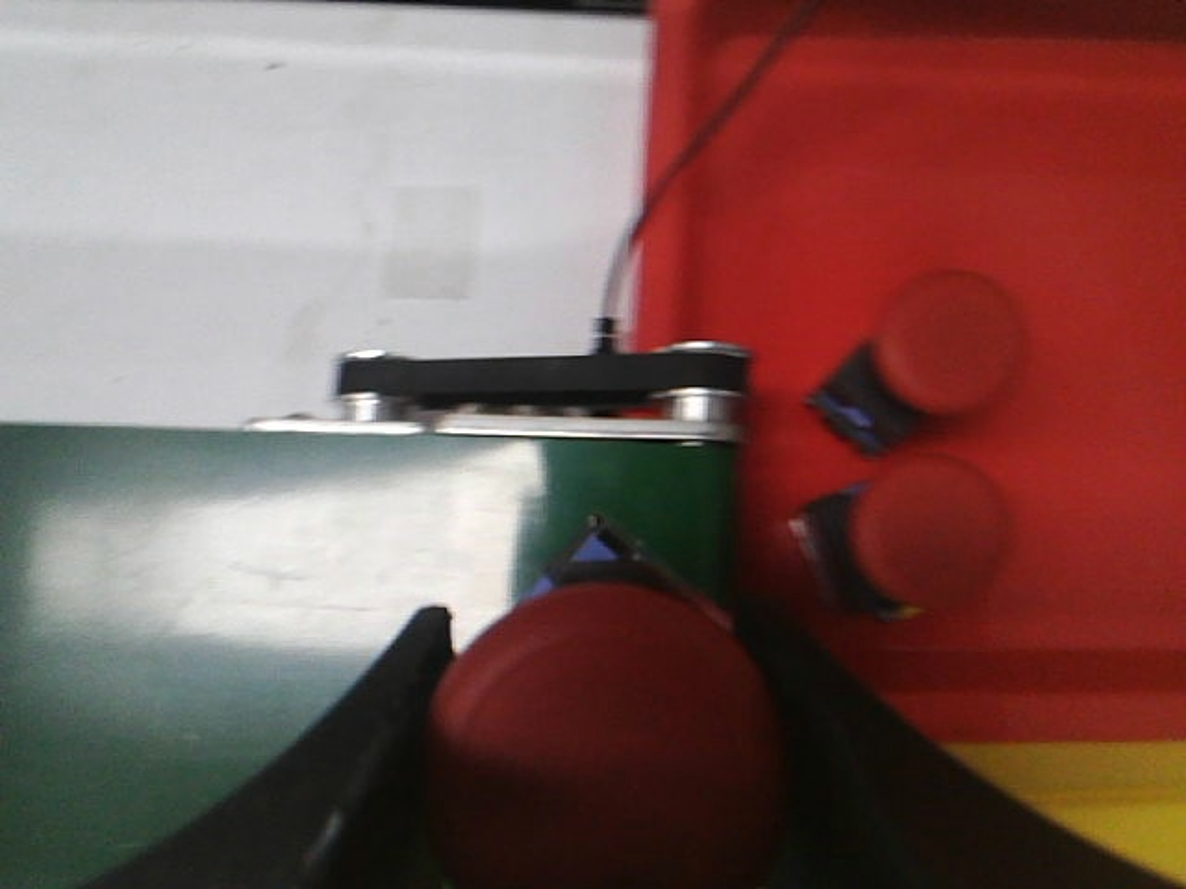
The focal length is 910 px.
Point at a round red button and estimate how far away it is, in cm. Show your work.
Pixel: (601, 741)
Edge pixels: (434, 701), (773, 701)
Size in pixels = 773 - 434 = 339 px
Physical size: about 3.3 cm
Distance = focal length * physical size / size in pixels = 910 * 3.3 / 339 = 8.9 cm
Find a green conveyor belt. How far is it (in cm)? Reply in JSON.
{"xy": [223, 628], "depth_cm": 22.5}
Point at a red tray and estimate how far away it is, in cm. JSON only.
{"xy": [1112, 184], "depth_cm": 32.1}
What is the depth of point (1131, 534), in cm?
29.7
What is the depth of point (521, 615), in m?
0.091
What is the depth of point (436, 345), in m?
0.311
